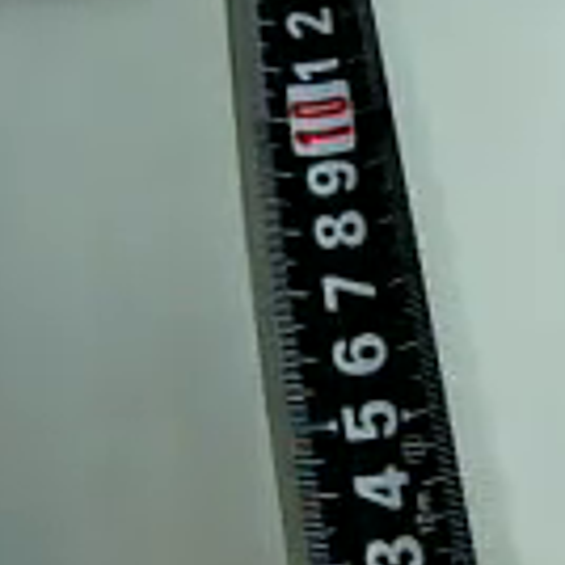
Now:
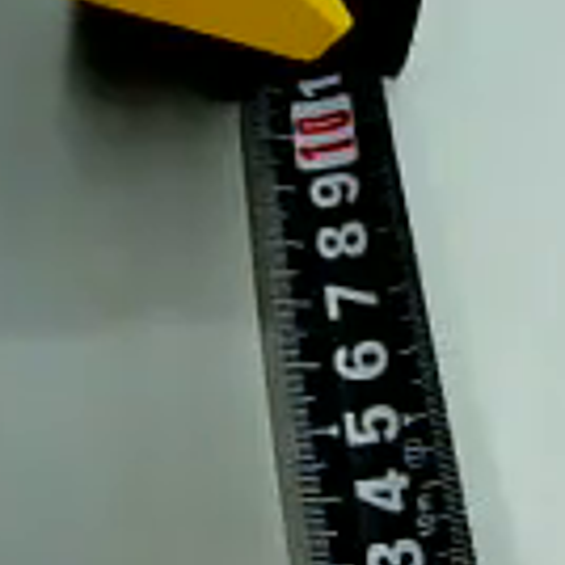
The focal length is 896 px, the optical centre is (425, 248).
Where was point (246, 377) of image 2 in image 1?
[207, 16]
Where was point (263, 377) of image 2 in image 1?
[221, 14]
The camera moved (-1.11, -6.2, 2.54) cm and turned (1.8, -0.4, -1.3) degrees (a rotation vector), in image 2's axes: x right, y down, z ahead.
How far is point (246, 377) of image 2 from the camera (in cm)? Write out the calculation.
Match in image 1: (207, 16)
Lens distortion: too large to triangulate
Depth ≈ 14.3 cm
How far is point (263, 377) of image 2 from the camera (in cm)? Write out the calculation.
Match in image 1: (221, 14)
Lens distortion: too large to triangulate
Depth ≈ 14.3 cm
